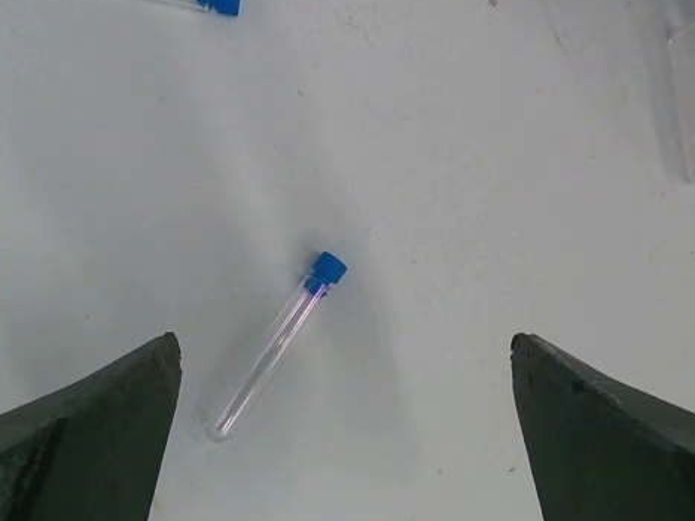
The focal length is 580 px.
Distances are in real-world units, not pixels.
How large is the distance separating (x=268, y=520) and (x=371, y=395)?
0.216ft

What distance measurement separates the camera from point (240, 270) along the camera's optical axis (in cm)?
24.0

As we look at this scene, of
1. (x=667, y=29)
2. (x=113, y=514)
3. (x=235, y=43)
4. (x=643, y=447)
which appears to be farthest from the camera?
(x=667, y=29)

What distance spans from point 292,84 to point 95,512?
0.636 feet

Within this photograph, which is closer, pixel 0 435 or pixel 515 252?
pixel 0 435

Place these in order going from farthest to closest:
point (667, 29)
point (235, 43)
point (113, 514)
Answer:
point (667, 29)
point (235, 43)
point (113, 514)

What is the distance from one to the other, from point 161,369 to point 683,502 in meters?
0.11

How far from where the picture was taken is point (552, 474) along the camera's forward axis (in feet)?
0.38

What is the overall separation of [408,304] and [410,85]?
98 mm

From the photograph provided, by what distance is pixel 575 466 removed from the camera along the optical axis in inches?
4.14

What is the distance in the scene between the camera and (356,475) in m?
0.24

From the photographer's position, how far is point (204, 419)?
0.23 meters

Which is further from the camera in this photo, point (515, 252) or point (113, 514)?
point (515, 252)

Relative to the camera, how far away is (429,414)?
252mm

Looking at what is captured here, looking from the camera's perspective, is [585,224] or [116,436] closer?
[116,436]

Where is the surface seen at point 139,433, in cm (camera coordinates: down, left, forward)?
(3.6, 4.3, 11.9)

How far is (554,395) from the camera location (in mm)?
117

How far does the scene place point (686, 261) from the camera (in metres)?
0.29

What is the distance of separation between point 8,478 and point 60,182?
177 millimetres

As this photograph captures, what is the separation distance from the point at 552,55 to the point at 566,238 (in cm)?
8.8

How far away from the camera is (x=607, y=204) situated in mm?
280

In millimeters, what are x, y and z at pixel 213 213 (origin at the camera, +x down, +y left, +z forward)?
(-19, 55, 239)

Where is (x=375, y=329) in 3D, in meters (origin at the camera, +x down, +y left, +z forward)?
(0.030, -0.012, 0.250)
